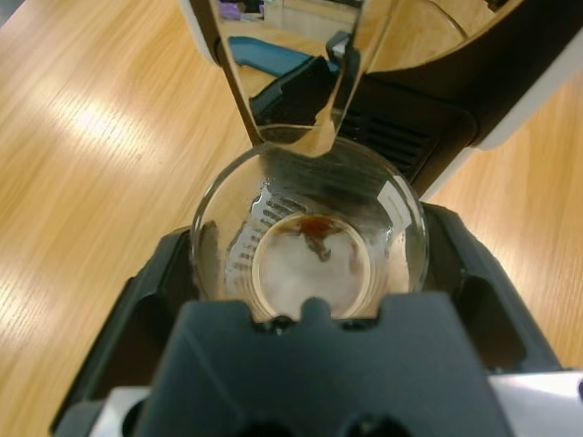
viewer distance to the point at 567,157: 8 inches
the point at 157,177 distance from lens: 9 inches
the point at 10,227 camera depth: 9 inches
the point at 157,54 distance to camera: 11 inches
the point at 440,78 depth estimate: 3 inches
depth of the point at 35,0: 12 inches
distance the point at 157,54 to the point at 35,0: 7 inches
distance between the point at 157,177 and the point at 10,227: 4 inches
